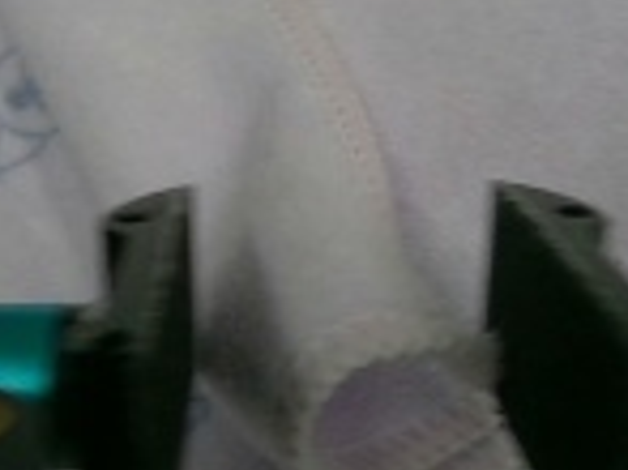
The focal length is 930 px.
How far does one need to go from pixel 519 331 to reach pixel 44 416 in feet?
0.15

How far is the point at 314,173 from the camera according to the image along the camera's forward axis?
0.352 ft

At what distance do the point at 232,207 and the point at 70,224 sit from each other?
0.03 metres

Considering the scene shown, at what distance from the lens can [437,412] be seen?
3.85 inches

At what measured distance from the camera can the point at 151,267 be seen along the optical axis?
0.275 ft

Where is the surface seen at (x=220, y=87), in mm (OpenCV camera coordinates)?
(-13, -20, 125)

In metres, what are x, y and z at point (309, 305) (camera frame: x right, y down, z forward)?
(-0.001, 0.007, 0.091)

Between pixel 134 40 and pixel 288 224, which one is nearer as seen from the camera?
pixel 288 224

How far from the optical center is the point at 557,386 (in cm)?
8.5

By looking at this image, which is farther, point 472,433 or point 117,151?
point 117,151

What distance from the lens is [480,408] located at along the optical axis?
0.10 metres

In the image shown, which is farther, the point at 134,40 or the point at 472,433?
the point at 134,40

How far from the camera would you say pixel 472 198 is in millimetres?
121

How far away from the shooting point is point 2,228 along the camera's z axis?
131mm

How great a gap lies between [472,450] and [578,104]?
0.166ft

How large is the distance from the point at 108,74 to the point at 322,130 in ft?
0.12

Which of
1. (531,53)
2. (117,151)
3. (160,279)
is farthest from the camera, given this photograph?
(531,53)

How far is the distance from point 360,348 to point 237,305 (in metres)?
0.02

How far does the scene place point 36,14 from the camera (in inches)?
5.69

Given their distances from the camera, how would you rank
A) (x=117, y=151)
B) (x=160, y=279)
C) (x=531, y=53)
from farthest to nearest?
(x=531, y=53) > (x=117, y=151) > (x=160, y=279)

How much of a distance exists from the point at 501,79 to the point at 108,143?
0.06 metres

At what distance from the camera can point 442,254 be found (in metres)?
0.12

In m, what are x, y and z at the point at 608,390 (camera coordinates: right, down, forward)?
(0.023, 0.012, 0.076)
